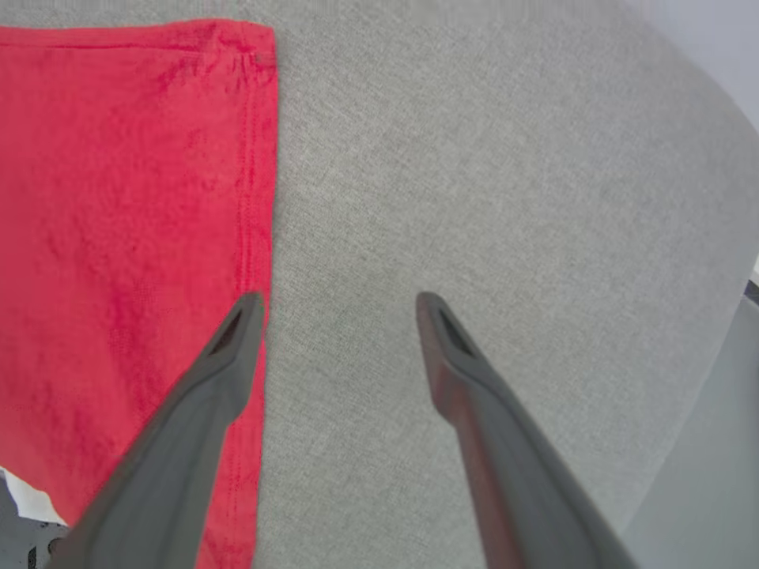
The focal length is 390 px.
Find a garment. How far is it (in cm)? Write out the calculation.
Pixel: (52, 155)
Edge pixels: (53, 30), (53, 504)
Size in the image = 504 - 30 = 474 px
True size ≈ 26.5 cm
Depth = focal length × true size / size in the image = 390 × 26.5 / 474 = 21.8 cm
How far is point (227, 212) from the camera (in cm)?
21.9
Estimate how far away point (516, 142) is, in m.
0.248
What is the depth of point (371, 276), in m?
0.233
